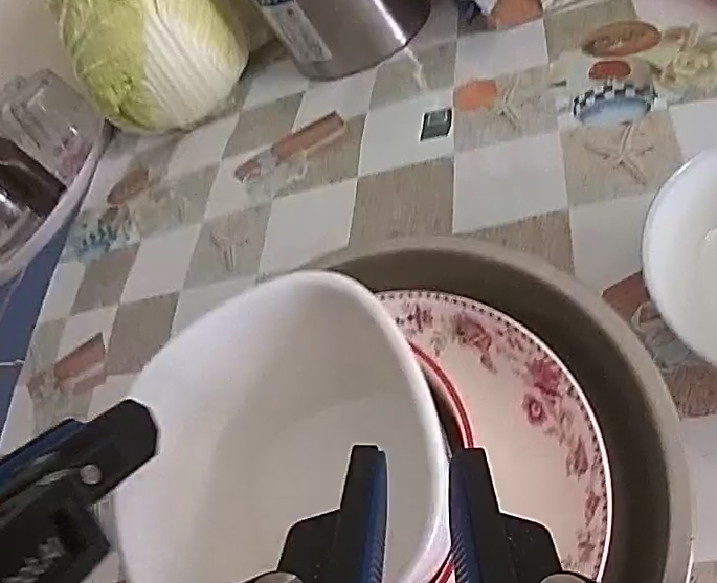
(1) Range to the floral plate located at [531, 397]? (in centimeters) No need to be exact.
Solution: That's 23cm.
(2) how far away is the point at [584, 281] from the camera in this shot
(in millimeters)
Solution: Somewhere near 294mm.
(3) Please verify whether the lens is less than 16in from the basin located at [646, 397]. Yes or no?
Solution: Yes.
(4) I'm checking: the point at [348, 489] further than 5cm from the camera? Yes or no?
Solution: Yes.
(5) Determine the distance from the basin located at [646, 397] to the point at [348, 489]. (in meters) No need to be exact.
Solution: Looks like 0.13m.
